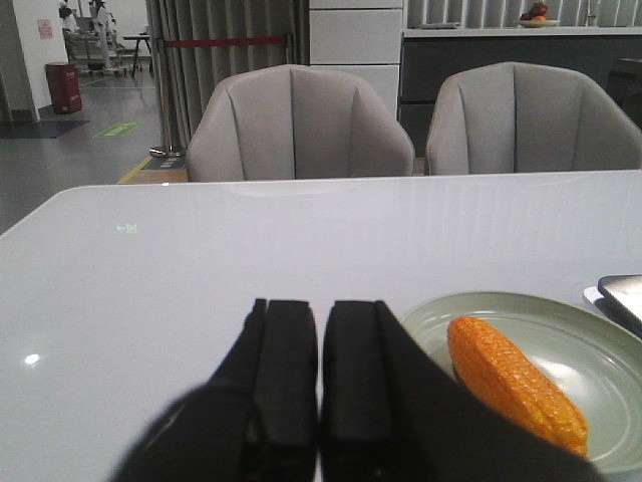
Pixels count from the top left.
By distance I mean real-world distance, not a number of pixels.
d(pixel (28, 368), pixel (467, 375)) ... 0.348 m
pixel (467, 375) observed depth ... 0.350 m
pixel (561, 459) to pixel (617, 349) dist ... 0.391 m
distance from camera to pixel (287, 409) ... 0.077 m
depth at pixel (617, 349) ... 0.389 m
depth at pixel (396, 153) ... 1.066 m
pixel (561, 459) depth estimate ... 0.062 m
